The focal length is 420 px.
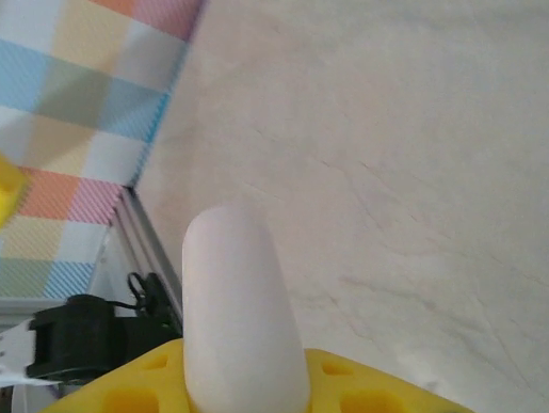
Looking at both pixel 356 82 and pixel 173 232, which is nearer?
pixel 356 82

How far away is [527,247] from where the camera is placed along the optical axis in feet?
0.750

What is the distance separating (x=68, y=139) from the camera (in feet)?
2.046

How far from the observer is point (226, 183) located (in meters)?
0.462

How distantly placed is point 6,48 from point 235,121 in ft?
1.085

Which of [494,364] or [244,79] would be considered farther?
[244,79]

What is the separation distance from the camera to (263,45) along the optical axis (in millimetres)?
446

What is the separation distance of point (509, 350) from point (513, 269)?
0.140 ft

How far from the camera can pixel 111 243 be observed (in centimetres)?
71.4

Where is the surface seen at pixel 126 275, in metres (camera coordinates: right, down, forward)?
(-0.233, 0.109, 0.641)

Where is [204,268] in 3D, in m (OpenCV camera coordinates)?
(-0.014, 0.012, 0.083)

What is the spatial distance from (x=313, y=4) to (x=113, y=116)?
15.13 inches

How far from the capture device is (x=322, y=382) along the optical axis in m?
0.073

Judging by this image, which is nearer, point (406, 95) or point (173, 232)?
point (406, 95)

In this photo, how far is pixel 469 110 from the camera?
26.4 cm

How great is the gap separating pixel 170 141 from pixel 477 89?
0.427 metres

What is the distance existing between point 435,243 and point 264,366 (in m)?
0.225

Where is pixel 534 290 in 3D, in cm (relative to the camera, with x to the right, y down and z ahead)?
(13.4, 4.3, 22.3)

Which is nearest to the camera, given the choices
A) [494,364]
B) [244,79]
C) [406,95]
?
[494,364]

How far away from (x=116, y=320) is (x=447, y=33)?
404mm

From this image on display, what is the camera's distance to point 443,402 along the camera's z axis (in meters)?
0.067

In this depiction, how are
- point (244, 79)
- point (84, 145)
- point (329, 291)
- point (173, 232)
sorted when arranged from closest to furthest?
point (329, 291)
point (244, 79)
point (173, 232)
point (84, 145)

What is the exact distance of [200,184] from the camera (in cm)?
50.4
